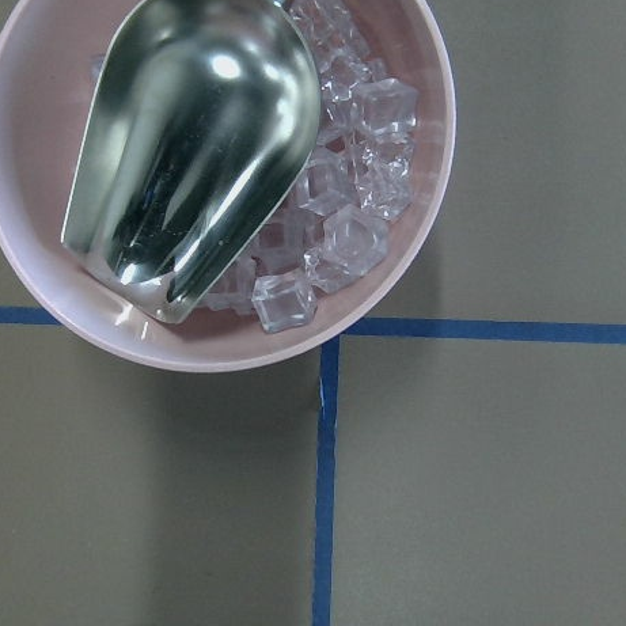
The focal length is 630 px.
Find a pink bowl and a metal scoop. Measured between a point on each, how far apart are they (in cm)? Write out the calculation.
Pink bowl: pixel (34, 239), depth ≈ 28.2 cm
Metal scoop: pixel (201, 125), depth ≈ 26.6 cm
Difference in the image plane ≈ 9.1 cm
Depth difference = 28.2 - 26.6 = 1.6 cm
Distance = √(difference in the image plane² + depth difference²) = √(9.1² + 1.6²) = 9.2 cm
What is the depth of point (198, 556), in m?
0.346
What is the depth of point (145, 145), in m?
0.273
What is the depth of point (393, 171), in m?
0.293
